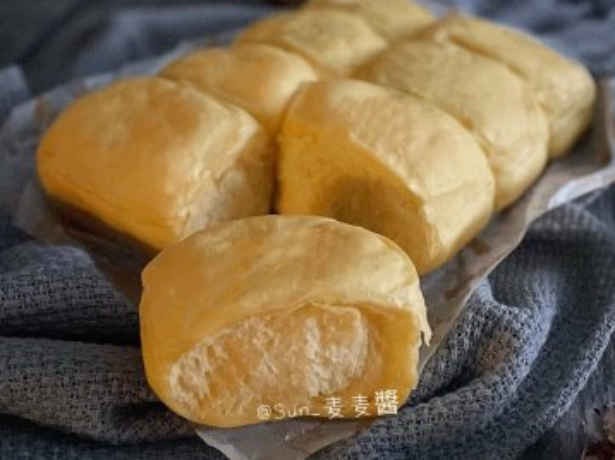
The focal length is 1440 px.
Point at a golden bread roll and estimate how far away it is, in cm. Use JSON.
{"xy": [280, 320], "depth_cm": 38.9}
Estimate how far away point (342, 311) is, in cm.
39.1
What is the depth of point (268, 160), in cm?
48.0
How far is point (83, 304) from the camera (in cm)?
42.6
